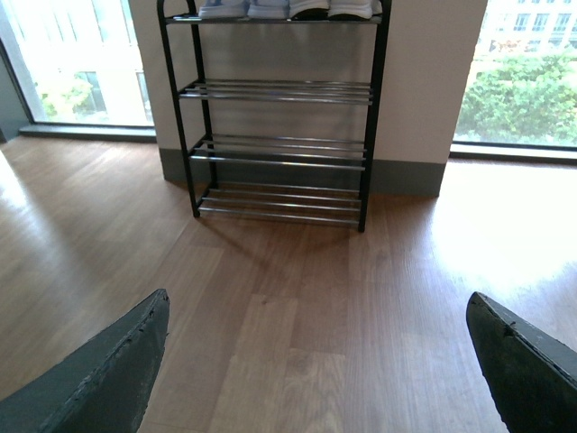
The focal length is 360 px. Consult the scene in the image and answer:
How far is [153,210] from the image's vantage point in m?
1.102

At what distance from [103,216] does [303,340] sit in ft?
2.429

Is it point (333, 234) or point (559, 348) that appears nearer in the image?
point (559, 348)

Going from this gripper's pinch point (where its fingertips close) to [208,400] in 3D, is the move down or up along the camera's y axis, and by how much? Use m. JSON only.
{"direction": "down", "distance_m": 0.281}

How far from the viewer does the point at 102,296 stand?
2.626 feet

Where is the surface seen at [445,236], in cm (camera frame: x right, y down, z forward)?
(43.2, 4.4, 98.4)

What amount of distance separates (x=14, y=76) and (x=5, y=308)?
1.282 m

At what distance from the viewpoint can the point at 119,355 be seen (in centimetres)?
7.4

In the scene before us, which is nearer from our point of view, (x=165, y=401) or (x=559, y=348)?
(x=559, y=348)

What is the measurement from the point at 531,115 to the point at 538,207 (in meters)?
0.401

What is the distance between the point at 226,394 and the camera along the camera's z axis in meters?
0.614

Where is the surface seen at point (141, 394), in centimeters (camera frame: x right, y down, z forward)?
(-3.5, 4.1, 8.4)

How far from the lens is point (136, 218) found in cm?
106.8

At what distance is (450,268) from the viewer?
871 millimetres

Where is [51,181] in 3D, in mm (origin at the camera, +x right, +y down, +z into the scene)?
(-841, -139, 1263)

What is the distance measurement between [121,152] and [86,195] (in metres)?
0.357

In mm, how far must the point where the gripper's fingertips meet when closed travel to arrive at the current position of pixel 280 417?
566

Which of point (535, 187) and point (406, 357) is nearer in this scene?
point (406, 357)

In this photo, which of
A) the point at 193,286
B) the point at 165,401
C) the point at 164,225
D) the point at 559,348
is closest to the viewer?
the point at 559,348

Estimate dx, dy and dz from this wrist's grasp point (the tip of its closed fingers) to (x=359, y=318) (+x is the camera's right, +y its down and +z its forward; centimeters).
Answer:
(13.8, 18.1, 64.3)

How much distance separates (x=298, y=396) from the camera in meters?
0.609

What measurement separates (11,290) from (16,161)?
0.840 metres

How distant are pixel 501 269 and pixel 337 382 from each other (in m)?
0.519

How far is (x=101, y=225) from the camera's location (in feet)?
3.397

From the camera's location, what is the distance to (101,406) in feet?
0.226

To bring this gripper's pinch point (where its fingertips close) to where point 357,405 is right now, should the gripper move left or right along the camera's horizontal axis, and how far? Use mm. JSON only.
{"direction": "right", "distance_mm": 106}

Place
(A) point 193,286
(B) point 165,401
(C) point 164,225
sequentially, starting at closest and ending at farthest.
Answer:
1. (B) point 165,401
2. (A) point 193,286
3. (C) point 164,225
